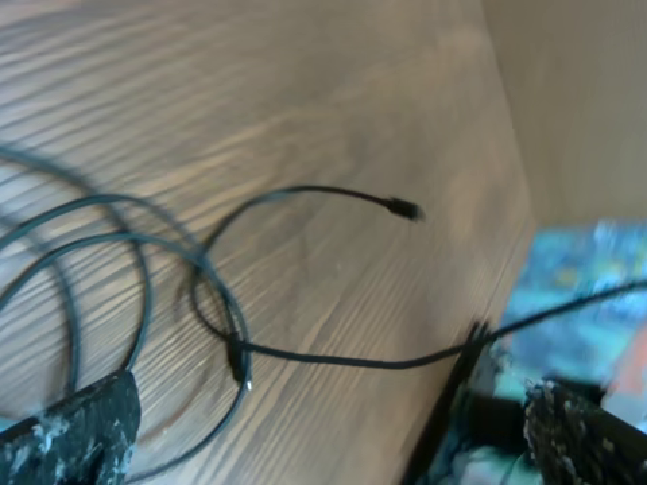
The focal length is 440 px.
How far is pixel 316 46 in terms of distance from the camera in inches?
15.74

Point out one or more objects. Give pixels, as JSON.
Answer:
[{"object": "loose plug", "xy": [406, 209]}]

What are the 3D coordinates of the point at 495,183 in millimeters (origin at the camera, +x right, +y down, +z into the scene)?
(291, -99, 728)

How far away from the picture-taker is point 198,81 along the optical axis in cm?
30.2

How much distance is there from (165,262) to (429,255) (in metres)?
0.34

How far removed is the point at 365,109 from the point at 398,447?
1.142 ft

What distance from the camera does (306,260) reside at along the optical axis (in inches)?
14.44

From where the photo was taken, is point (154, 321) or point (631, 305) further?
point (631, 305)

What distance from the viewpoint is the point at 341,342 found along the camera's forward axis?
1.281 ft

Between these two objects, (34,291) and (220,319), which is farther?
(220,319)

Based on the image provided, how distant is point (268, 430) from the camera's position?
0.32 metres

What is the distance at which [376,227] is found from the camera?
448 mm

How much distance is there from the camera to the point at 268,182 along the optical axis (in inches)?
13.45

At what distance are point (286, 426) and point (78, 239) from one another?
0.652ft

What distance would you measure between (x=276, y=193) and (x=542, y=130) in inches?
26.76

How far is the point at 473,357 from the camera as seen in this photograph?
21.77 inches

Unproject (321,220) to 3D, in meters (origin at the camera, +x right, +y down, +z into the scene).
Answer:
(-0.001, -0.020, 0.385)
